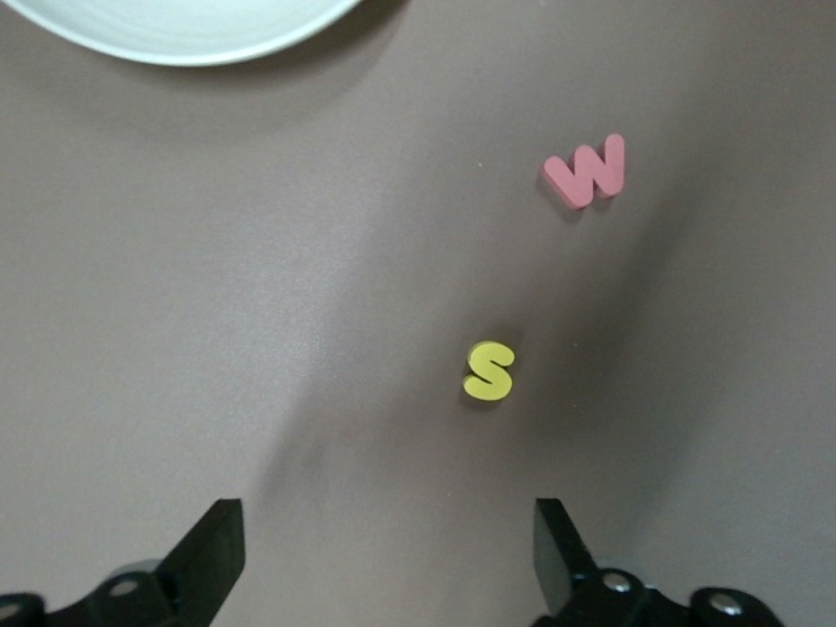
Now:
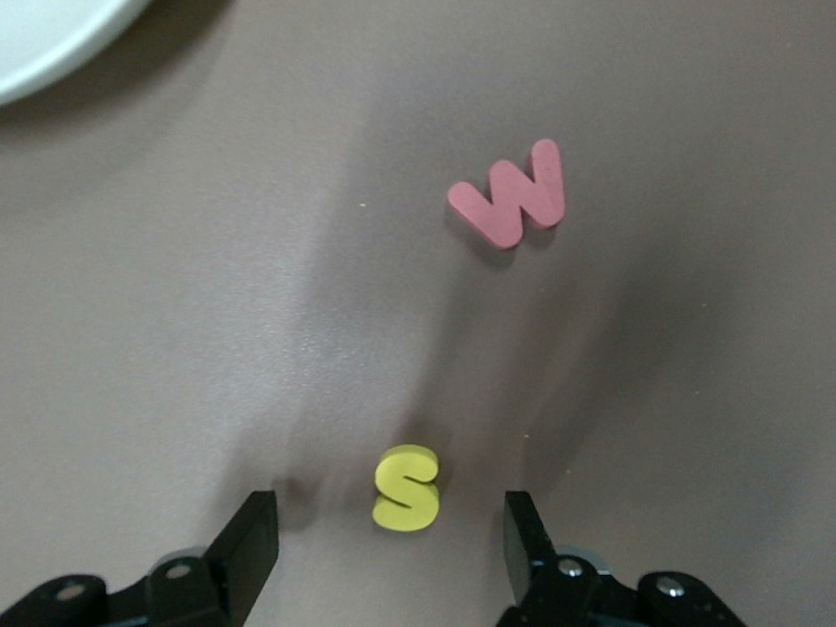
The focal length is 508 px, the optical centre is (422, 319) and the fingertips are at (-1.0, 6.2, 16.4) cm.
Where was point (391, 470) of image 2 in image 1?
[481, 355]
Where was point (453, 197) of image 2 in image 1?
[548, 166]
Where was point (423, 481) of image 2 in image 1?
[503, 365]
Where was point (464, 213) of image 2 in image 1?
[554, 178]
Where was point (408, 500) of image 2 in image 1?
[490, 378]
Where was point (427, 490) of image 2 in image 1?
[505, 372]
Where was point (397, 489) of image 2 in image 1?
[484, 369]
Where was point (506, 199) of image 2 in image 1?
[584, 172]
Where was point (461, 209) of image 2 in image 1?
[552, 175]
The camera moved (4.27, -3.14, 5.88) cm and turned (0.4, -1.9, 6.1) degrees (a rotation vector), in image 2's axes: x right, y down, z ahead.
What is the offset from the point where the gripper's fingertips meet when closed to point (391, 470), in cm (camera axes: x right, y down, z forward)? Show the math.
In image 1: (481, 355)
Lens distortion: small
Corrected for the turn = (481, 355) rotated by (-0.4, 1.9, -6.1) degrees = (502, 351)
Shift in y = 351 - 470 = -119 px
Pixels from centre = 351 - 319 = 32 px
Depth = (focal length * move down - pixels from centre * move ahead) / shift = (508 * (-3.14) - 32 * 5.88) / (-119) = (-1595.12 - 188.16) / (-119) = -1783.28 / (-119) = 15.0 cm
Right of the camera = (x - centre x) * depth / focal length = (391 - 422) * 15.0 / 508 = -0.9 cm
Down from the camera = (y - centre y) * depth / focal length = (470 - 319) * 15.0 / 508 = 4.5 cm
Offset = (right, down, depth) - fingertips = (-0.9, 4.5, 15.0) - (-1.0, 6.2, 16.4) = (0.1, -1.7, -1.4) cm
Is that point where the fingertips would close? no
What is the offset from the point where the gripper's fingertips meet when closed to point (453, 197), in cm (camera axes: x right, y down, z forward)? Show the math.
In image 1: (548, 166)
Lens distortion: small
Corrected for the turn = (548, 166) rotated by (-0.4, 1.9, -6.1) degrees = (549, 155)
Shift in x = 549 - 453 = 96 px
Pixels from centre = 549 - 422 = 127 px
Depth = (focal length * move right - pixels from centre * move ahead) / shift = (508 * 4.27 - 127 * 5.88) / 96 = (2169.16 - 746.76) / 96 = 1422.4 / 96 = 14.8 cm
Right of the camera = (x - centre x) * depth / focal length = (453 - 422) * 14.8 / 508 = 0.9 cm
Down from the camera = (y - centre y) * depth / focal length = (197 - 319) * 14.8 / 508 = -3.6 cm
Offset = (right, down, depth) - fingertips = (0.9, -3.6, 14.8) - (-1.0, 6.2, 16.4) = (1.9, -9.8, -1.6) cm
Is that point where the fingertips would close? no
